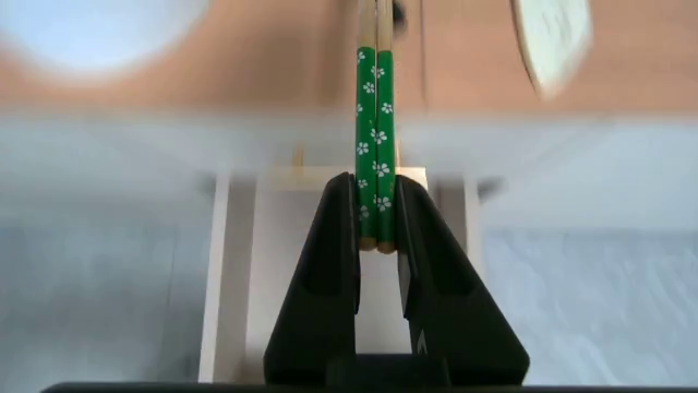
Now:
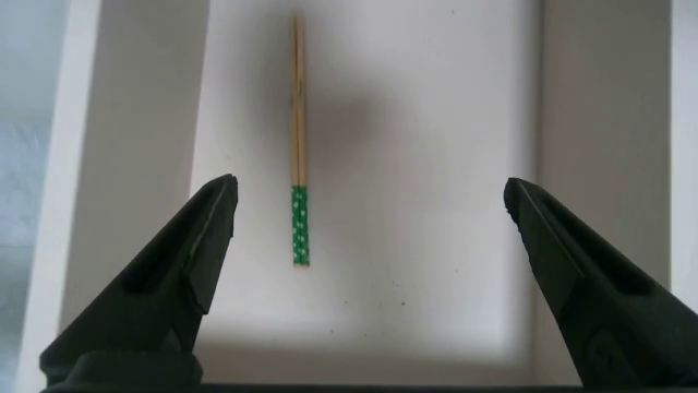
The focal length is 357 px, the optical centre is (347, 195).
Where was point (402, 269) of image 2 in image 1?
[372, 309]
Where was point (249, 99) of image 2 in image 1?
[280, 217]
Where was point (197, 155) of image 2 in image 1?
[254, 252]
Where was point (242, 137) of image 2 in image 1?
[277, 239]
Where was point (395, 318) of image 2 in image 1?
[369, 338]
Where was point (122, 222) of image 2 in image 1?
[231, 294]
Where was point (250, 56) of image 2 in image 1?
[279, 192]
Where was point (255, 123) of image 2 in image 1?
[284, 231]
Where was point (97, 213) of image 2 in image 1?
[225, 291]
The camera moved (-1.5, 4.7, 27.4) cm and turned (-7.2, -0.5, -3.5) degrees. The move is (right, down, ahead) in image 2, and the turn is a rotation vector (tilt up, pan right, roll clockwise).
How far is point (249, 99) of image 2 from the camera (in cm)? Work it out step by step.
In image 1: (280, 217)
Lens distortion: small
With the camera's turn undone = (280, 217) rotated by (7.2, 0.5, 3.5) degrees = (283, 168)
Parallax in y = 168 - 99 = 69 px
Pixels from centre = 168 - 195 = -27 px
Depth = (focal length * move down - pixels from centre * move ahead) / parallax = (357 * 4.7 - (-27) * 27.4) / 69 = (1677.9 - (-739.8)) / 69 = 2417.7 / 69 = 35.0 cm
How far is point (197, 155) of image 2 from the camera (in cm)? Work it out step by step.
In image 1: (254, 252)
Lens distortion: small
With the camera's turn undone = (254, 252) rotated by (7.2, 0.5, 3.5) degrees = (256, 201)
Parallax in x = 256 - 197 = 59 px
Pixels from centre = 256 - 347 = -91 px
Depth = (focal length * move right - pixels from centre * move ahead) / parallax = (357 * (-1.5) - (-91) * 27.4) / 59 = (-535.5 - (-2493.4)) / 59 = 1957.9 / 59 = 33.2 cm
